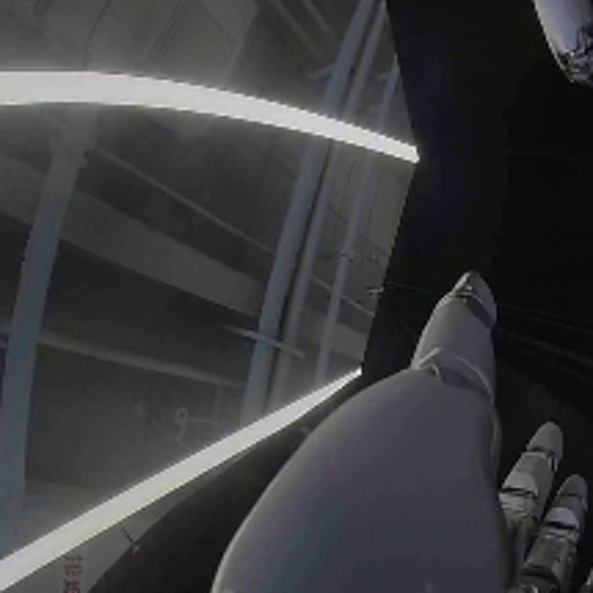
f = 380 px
(1) Need to know the nearer one: point <216, 131> or point <437, 9>.
[A] point <437, 9>
[B] point <216, 131>
Solution: [A] point <437, 9>
(2) How far away does point <558, 382> sit from the point where this was shot?
[A] 1.63 meters
[B] 0.88 meters
Solution: [B] 0.88 meters
(3) Compared with point <119, 122>, is point <202, 100> closer to the camera?
[A] No
[B] Yes
Solution: [B] Yes
